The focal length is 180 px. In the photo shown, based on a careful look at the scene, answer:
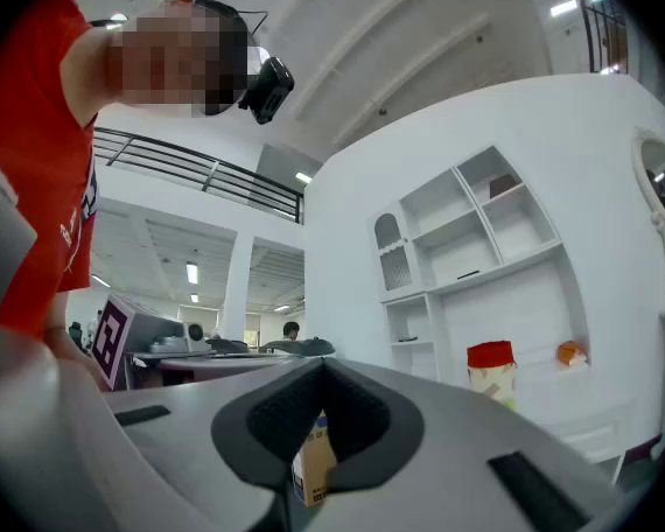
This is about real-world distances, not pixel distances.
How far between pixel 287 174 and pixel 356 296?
3395mm

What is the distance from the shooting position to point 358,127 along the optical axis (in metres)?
4.034

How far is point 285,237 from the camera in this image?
2.476 metres

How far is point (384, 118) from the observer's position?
355.0cm

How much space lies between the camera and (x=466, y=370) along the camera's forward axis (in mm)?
755

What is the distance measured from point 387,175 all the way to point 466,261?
110.5cm

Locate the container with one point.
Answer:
[491, 370]

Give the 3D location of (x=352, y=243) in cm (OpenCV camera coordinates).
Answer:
(20.7, -23.0, 176.6)

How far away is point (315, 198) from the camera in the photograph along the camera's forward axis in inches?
106.80

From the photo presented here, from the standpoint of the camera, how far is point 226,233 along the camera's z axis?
2.031 metres

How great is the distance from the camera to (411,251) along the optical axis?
0.953 meters

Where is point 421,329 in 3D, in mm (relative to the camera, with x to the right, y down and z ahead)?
(567, 403, 1020)

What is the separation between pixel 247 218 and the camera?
215.9cm

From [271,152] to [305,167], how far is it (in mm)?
890

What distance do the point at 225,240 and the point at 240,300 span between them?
127.1 centimetres

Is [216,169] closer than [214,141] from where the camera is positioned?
Yes

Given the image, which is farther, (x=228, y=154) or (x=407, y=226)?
(x=228, y=154)

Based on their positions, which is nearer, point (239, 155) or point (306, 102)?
point (239, 155)
